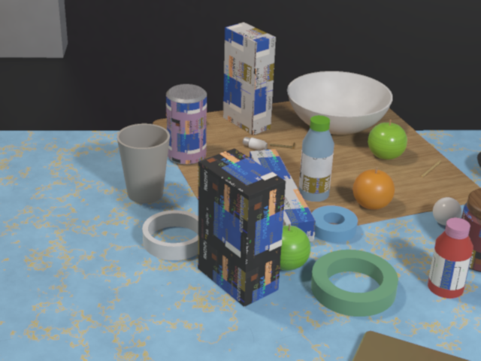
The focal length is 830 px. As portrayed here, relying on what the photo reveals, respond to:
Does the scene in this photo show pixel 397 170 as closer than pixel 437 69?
Yes

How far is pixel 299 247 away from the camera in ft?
3.693

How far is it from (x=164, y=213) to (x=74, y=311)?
0.222 meters

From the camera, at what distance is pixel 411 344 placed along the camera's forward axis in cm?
101.9

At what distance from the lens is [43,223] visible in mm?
1238

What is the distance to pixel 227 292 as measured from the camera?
43.70 inches

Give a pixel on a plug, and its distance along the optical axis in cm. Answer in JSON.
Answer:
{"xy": [255, 144], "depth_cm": 143.6}

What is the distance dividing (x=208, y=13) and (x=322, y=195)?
9.484 ft

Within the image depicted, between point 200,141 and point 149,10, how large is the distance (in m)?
2.814

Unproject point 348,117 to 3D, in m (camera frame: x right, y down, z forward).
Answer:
(0.186, -0.108, 1.427)

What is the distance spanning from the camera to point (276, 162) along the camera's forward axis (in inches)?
52.60

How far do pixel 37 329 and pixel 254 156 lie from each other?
473mm

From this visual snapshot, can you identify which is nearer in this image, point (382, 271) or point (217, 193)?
point (217, 193)

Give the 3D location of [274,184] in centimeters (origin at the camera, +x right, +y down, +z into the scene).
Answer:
(4.2, 0.5, 102.0)

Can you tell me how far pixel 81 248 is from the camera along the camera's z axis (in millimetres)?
1188

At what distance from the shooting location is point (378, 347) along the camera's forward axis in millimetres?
1012

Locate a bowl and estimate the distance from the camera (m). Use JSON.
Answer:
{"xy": [340, 100], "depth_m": 1.586}

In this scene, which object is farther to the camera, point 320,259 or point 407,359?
point 320,259

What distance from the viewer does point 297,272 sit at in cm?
115.5
